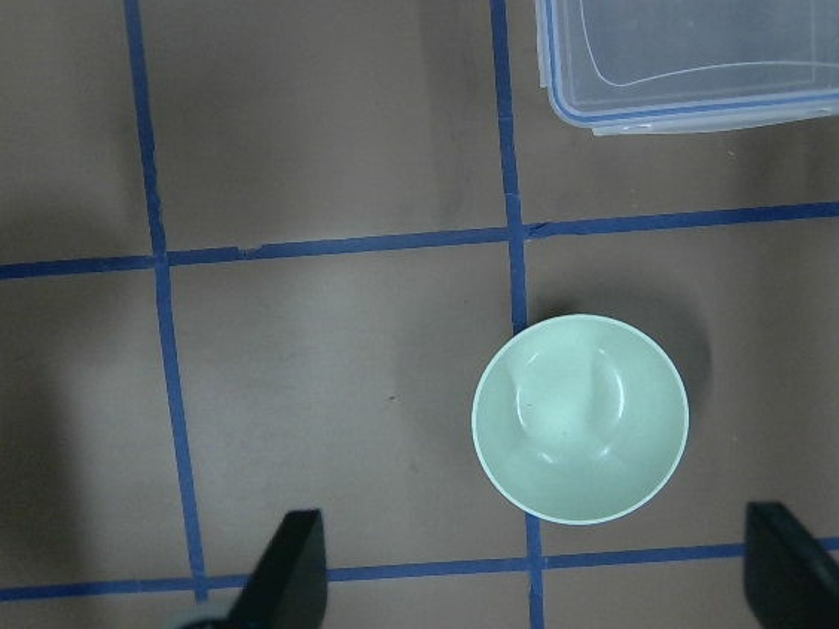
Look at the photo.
Centering the tool tip on the green bowl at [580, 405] calls for a sideways translation of 5.7 centimetres right.
Along the gripper's pointing direction, the green bowl lies ahead of the fingertips by 31.4 centimetres.
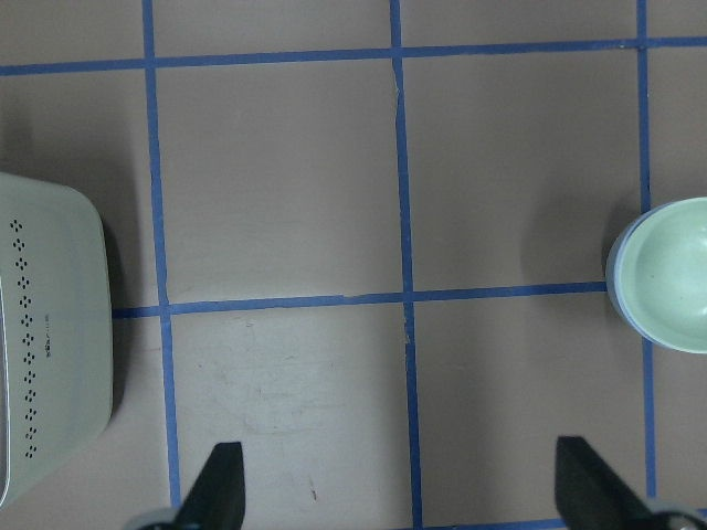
Centering the tool tip on the green bowl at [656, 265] calls for a sideways translation of 28.2 centimetres right.
Along the gripper's pointing direction, the green bowl lies ahead of the fingertips by 34.4 centimetres.
